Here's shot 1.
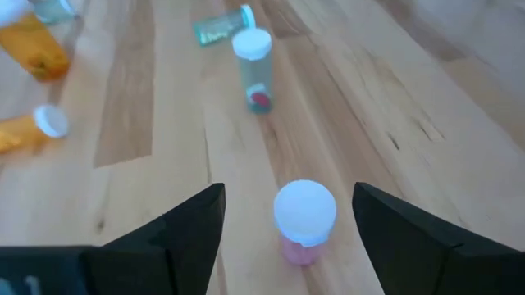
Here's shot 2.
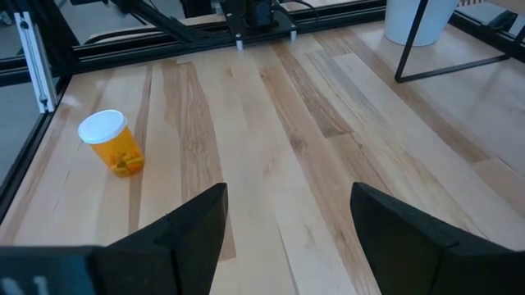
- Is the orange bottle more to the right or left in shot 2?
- Left
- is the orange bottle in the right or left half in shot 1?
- Left
